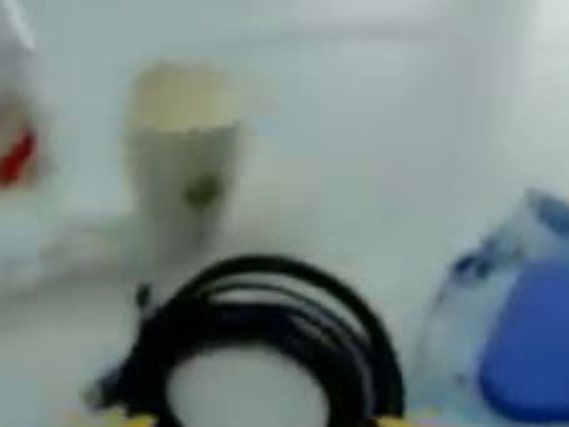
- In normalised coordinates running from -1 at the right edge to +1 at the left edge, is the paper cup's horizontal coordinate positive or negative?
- Positive.
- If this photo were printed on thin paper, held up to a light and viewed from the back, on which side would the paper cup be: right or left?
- Right.
